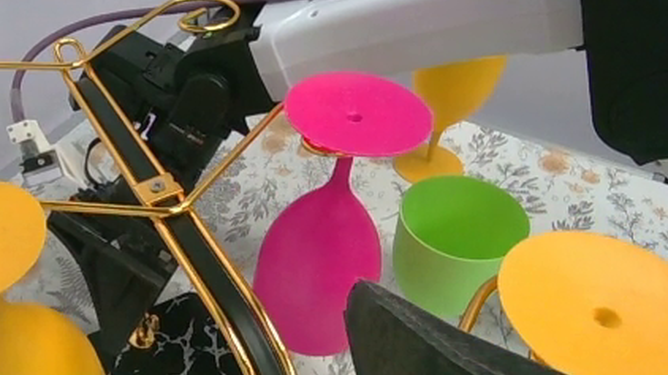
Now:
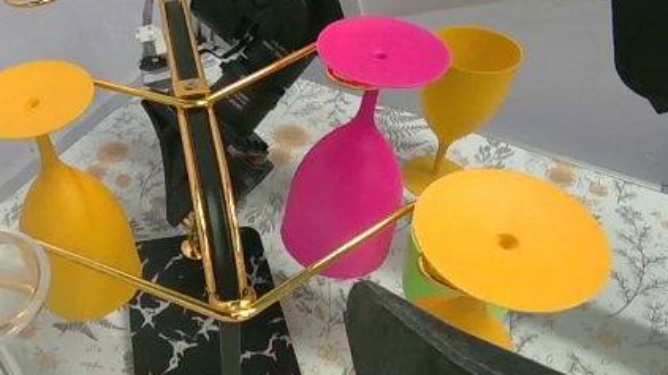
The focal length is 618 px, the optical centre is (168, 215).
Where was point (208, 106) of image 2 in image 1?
moved
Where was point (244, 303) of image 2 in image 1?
moved
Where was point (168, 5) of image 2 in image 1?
moved
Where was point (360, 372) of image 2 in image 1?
on the gripper
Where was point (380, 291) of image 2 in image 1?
on the gripper
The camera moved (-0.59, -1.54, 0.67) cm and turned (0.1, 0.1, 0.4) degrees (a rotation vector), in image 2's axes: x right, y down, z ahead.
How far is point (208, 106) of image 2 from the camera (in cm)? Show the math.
In image 1: it moved, so can't triangulate
Depth by eye ≈ 34.9 cm
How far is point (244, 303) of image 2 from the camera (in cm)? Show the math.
In image 1: it moved, so can't triangulate
Depth by eye ≈ 25.9 cm
